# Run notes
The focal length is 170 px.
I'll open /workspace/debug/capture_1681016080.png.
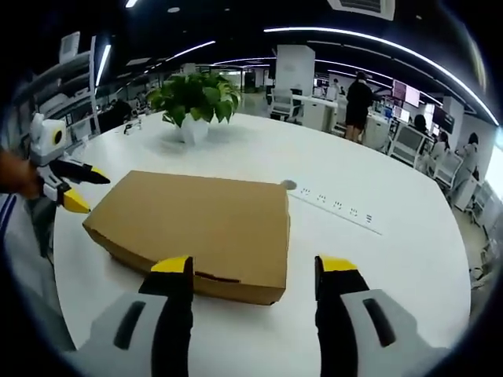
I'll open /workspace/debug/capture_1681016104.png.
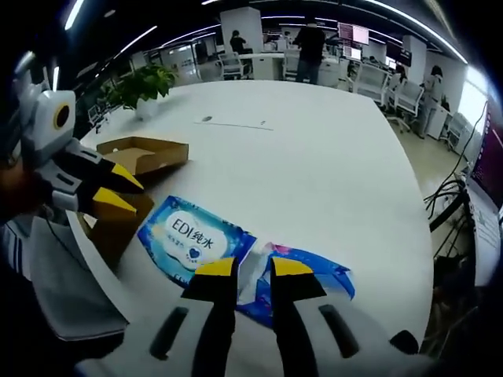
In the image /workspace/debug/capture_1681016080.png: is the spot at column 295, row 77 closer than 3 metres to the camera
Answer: No.
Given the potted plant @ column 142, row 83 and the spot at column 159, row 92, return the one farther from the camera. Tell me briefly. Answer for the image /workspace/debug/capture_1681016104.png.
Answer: It would be the spot at column 159, row 92.
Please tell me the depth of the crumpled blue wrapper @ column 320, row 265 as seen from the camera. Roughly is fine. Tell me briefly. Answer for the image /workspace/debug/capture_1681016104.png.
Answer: I'd say 0.16 metres.
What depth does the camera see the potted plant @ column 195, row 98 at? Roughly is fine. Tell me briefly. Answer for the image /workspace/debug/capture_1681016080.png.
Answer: Approximately 0.49 metres.
